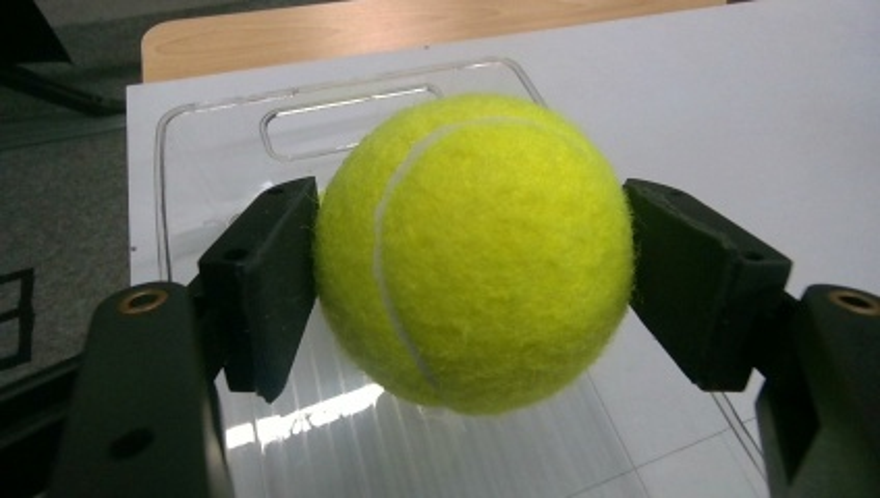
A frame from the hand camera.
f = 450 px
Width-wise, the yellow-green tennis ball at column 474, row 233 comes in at 66 millimeters.
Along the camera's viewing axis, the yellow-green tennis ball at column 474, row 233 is 80 millimeters out.
